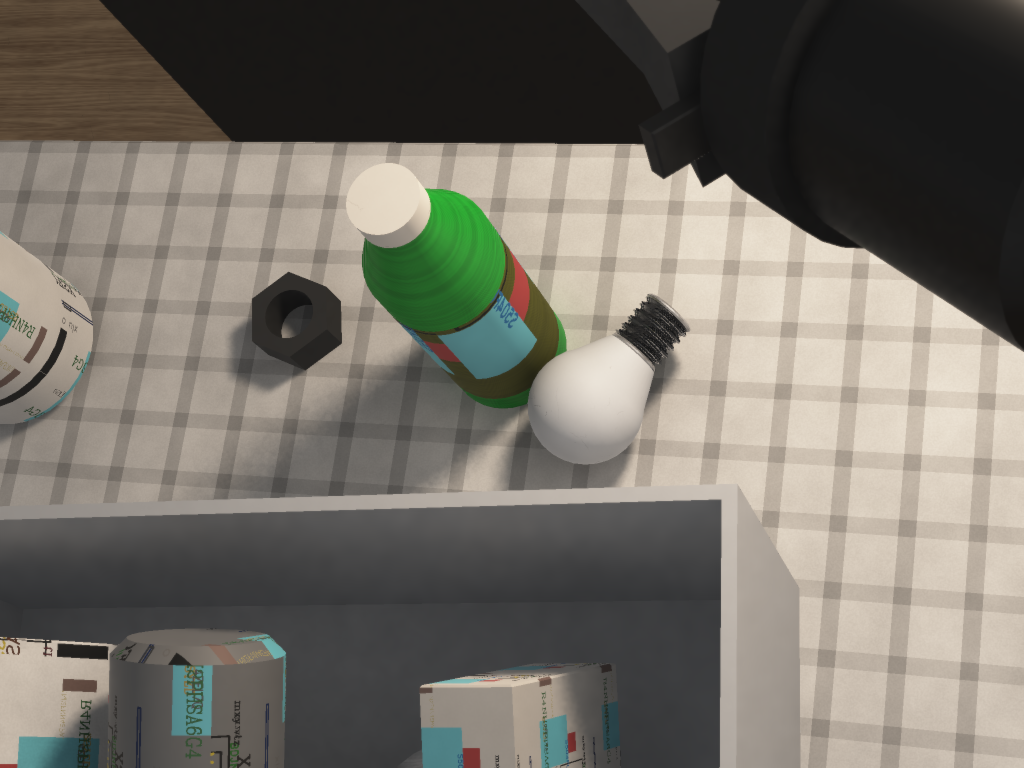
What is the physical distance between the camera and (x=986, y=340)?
785 mm

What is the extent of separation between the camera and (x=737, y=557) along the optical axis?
61.1 centimetres

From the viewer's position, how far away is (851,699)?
752 millimetres

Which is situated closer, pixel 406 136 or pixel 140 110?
pixel 406 136

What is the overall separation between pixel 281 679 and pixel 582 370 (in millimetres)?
201

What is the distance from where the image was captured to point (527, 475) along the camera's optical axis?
824 mm

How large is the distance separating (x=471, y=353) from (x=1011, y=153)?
45.7 centimetres

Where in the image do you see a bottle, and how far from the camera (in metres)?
(453, 285), 0.717 metres

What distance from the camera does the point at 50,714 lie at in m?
0.680

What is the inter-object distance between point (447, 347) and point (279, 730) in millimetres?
184

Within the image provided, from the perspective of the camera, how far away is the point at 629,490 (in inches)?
24.75

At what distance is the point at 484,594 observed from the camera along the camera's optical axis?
0.789m

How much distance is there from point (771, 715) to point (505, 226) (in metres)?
0.297

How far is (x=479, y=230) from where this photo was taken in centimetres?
72.3

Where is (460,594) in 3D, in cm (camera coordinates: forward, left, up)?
(79.2, 2.3, -9.3)

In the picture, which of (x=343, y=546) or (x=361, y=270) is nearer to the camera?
(x=343, y=546)

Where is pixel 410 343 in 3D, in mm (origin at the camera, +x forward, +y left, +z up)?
(862, 49, 19)

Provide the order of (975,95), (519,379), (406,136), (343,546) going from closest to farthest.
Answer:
1. (975,95)
2. (343,546)
3. (519,379)
4. (406,136)
